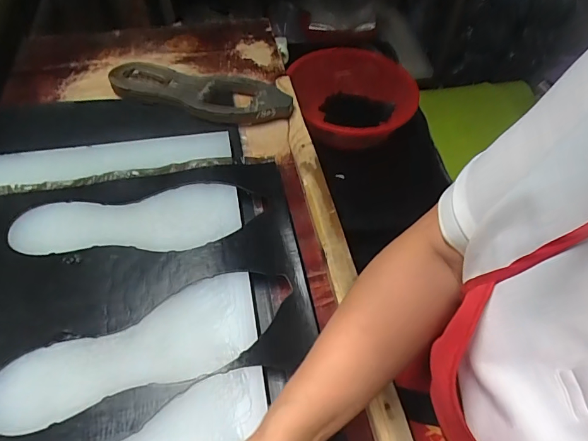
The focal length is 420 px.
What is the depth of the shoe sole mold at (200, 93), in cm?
70.2
